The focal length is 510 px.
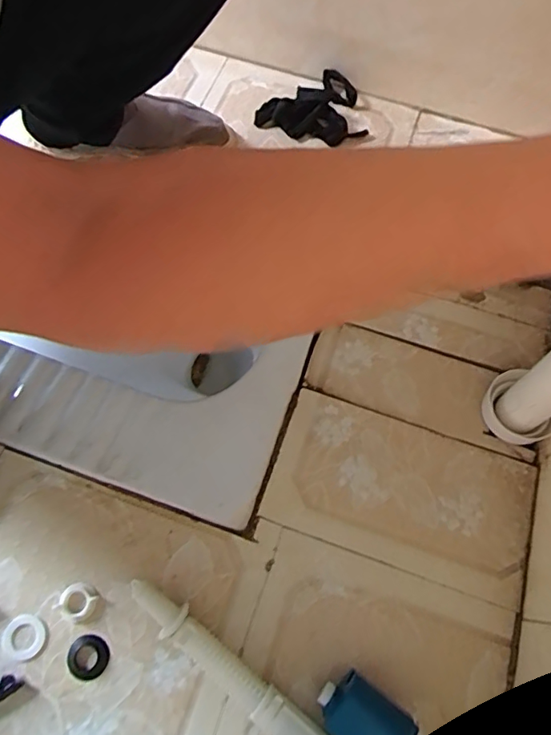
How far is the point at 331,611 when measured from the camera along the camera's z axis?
489mm

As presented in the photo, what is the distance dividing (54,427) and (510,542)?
49.2 cm

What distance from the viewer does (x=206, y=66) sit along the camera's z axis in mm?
787

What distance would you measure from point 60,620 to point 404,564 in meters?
0.330

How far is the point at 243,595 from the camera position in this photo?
48.8 centimetres

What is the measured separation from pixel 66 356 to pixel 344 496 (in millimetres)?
356

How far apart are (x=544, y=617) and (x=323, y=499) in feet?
0.719

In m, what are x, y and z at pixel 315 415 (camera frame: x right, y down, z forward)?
(0.045, 0.053, 0.572)

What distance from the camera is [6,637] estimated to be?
45.8cm

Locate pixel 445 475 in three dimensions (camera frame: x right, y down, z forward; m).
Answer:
(0.182, 0.116, 0.549)

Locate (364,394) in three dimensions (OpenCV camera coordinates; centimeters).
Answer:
(10.1, 3.0, 58.5)

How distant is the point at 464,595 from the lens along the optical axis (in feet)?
1.635

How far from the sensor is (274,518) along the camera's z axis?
20.60 inches

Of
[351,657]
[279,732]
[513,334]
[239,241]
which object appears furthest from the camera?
[513,334]

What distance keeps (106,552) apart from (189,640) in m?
0.118

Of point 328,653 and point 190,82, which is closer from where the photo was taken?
point 328,653

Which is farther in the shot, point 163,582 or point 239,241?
point 163,582

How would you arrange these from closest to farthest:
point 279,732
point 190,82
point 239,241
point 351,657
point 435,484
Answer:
point 239,241 < point 279,732 < point 351,657 < point 435,484 < point 190,82

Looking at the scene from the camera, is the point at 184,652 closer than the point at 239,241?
No

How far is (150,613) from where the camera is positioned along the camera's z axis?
473 mm

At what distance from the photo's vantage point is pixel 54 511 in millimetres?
512

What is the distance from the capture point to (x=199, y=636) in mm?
449

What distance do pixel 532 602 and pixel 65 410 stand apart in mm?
512
